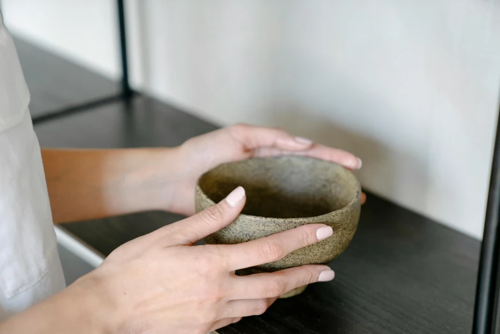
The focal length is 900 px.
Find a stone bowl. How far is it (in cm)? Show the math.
Position in the image: (286, 205)
Opposite edges: (196, 194), (359, 214)
Size in the image = sqrt((359 - 196)^2 + (214 - 194)^2) = 164 px
Physical size ≈ 12.5 cm
Depth = focal length * physical size / size in the image = 900 * 12.5 / 164 = 68.6 cm
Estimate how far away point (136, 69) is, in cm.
104.6
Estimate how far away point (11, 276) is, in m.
0.591
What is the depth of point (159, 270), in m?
0.575
